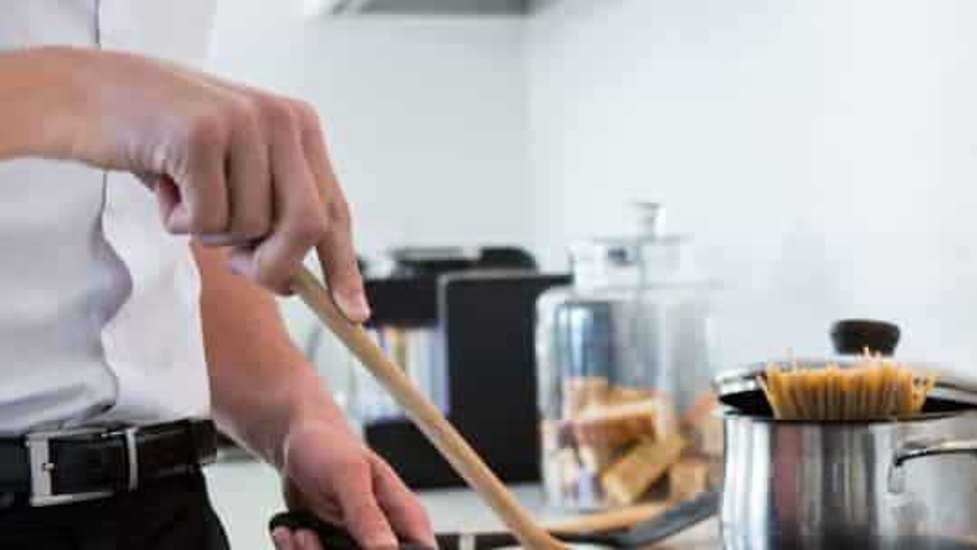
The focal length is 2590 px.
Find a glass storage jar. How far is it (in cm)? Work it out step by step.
Location: (626, 373)
Endpoints: (623, 503), (637, 203)
Apparent span = sqrt((637 - 623)^2 + (503 - 203)^2) = 300 px
Actual span: about 26.7 cm
Distance from the camera = focal length * actual span / apparent span = 2590 * 26.7 / 300 = 230.5 cm
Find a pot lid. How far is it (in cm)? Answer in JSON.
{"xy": [849, 348], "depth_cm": 179.4}
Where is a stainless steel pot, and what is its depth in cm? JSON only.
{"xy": [874, 487], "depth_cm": 164.9}
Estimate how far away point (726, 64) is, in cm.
237.7
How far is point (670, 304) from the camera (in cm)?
233.3
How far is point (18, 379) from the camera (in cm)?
147.6
